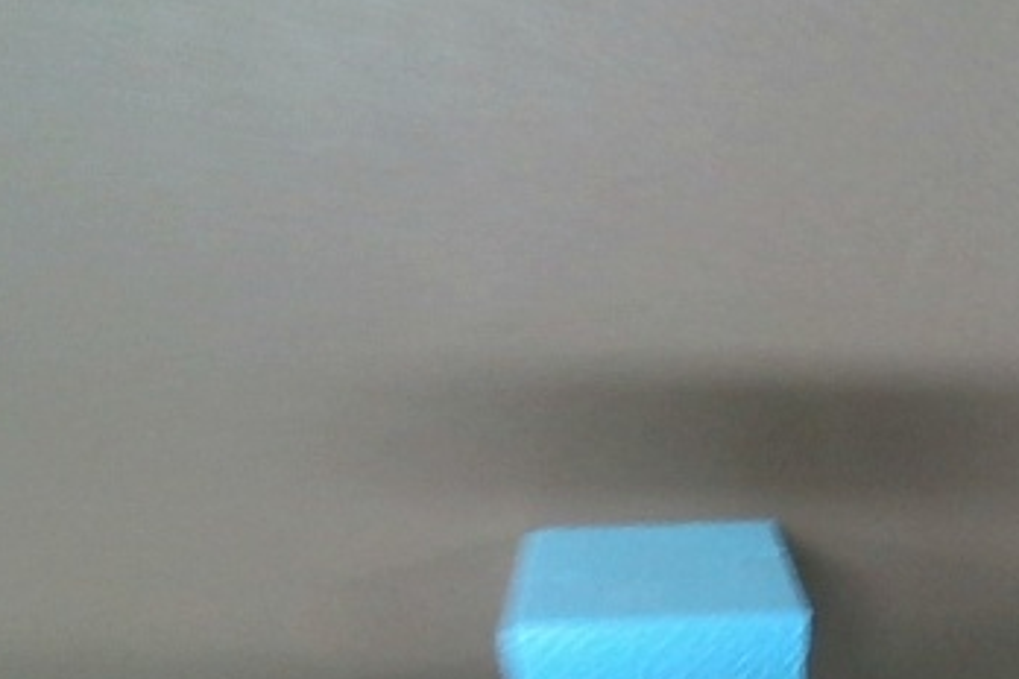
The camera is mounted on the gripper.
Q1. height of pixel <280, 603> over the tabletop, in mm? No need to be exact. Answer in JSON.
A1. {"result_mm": 0}

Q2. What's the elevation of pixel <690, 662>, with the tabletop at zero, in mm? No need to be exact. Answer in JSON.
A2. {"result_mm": 79}

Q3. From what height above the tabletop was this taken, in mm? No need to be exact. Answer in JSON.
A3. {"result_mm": 278}

